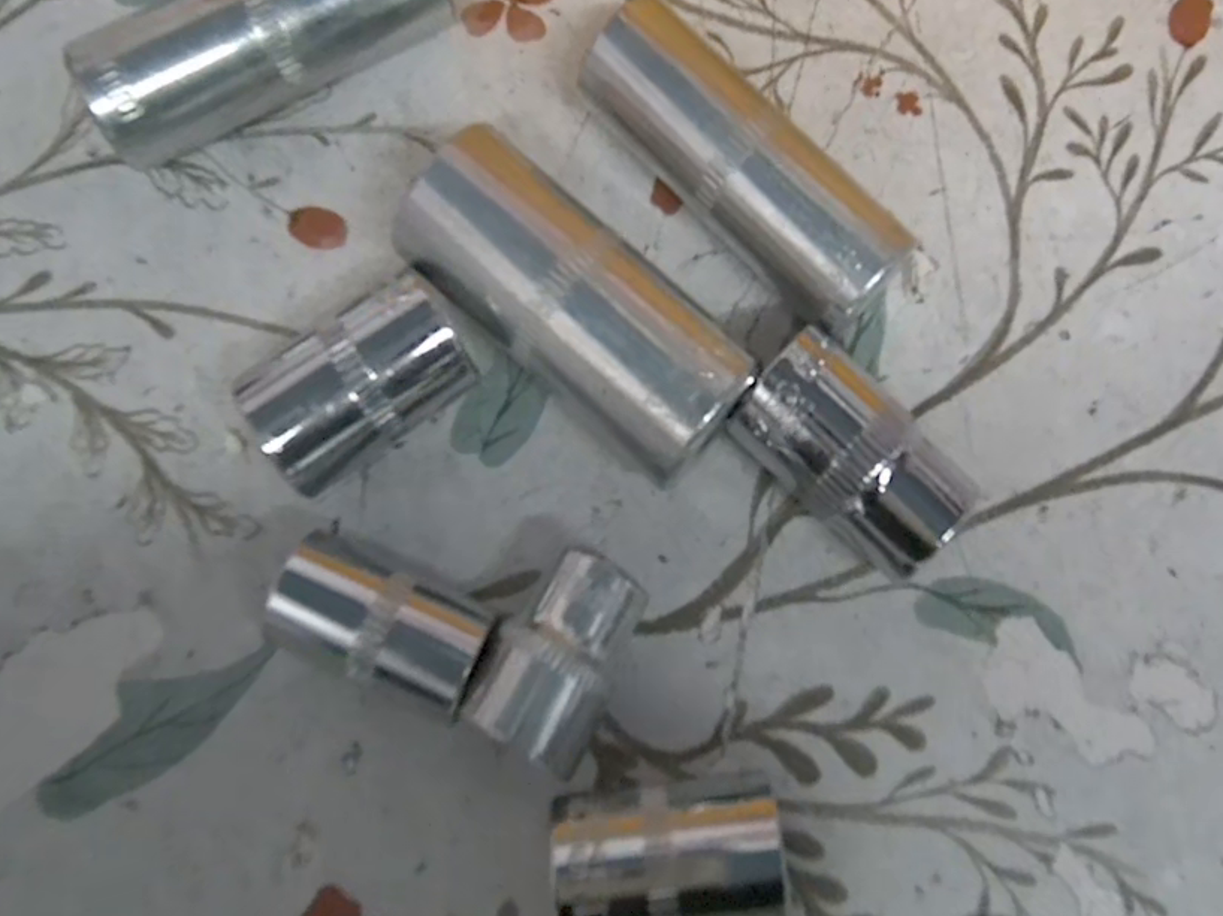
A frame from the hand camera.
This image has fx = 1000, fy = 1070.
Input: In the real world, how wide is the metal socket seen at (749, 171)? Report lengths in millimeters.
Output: 17 millimeters, roughly.
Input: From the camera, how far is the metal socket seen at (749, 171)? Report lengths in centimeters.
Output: 13.2 centimeters from the camera.
